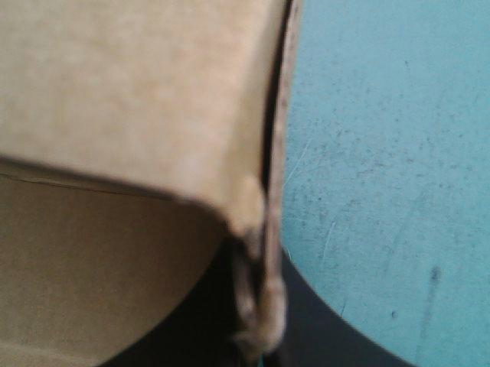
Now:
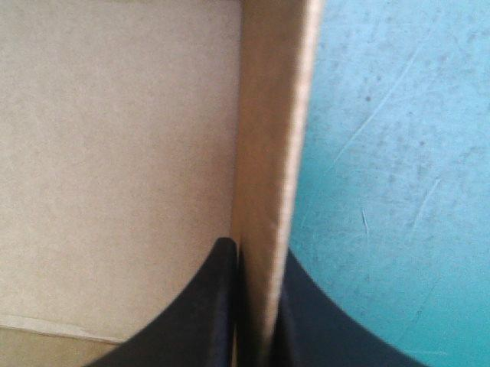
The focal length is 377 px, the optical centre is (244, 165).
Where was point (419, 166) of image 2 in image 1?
[320, 214]
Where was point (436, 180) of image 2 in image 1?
[333, 223]
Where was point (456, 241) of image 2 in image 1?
[353, 267]
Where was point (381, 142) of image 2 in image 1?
[294, 199]
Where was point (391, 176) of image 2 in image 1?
[303, 221]
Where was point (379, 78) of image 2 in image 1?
[288, 158]
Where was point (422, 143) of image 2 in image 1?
[319, 198]
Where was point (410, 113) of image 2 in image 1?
[309, 179]
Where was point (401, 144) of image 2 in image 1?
[306, 199]
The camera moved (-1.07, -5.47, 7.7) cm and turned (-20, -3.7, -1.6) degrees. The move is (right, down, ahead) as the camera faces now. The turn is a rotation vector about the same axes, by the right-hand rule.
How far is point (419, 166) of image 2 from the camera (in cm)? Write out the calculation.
In image 1: (320, 214)
Lens distortion: small
Without the rotation = (320, 214) rotated by (20, 3.7, 1.6) degrees = (348, 83)
Shift in y = 83 − 166 = -83 px
Pixels from centre = 83 − 165 = -82 px
Depth = (focal length × move down − pixels from centre × move ahead) ÷ shift = (377 × (-5.47) − (-82) × 7.7) ÷ (-83) = (-2062.19 − (-631.4)) ÷ (-83) = -1430.79 ÷ (-83) = 17.2 cm
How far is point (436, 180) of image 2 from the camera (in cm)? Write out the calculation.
In image 1: (333, 223)
Lens distortion: small
Without the rotation = (333, 223) rotated by (20, 3.7, 1.6) degrees = (360, 93)
Shift in y = 93 − 180 = -87 px
Pixels from centre = 93 − 165 = -72 px
Depth = (focal length × move down − pixels from centre × move ahead) ÷ shift = (377 × (-5.47) − (-72) × 7.7) ÷ (-87) = (-2062.19 − (-554.4)) ÷ (-87) = -1507.79 ÷ (-87) = 17.3 cm
